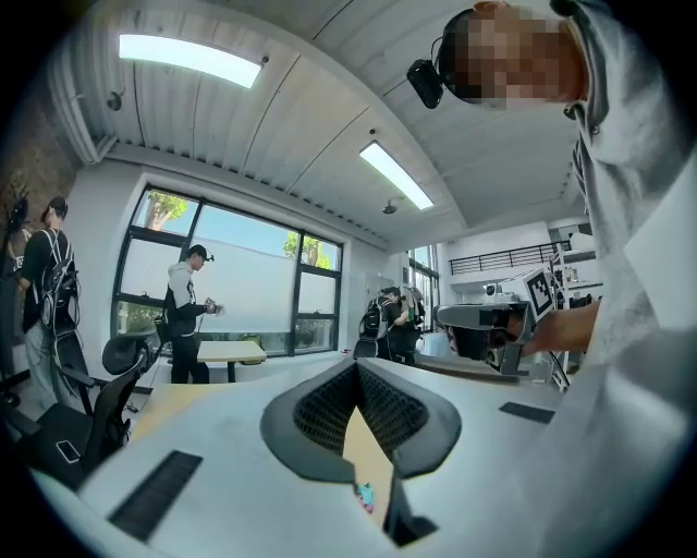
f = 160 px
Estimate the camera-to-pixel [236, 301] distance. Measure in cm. 210
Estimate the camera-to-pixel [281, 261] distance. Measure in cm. 261
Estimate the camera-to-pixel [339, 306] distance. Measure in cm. 322
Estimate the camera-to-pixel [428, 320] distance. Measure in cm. 609
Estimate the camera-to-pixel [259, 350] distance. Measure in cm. 147
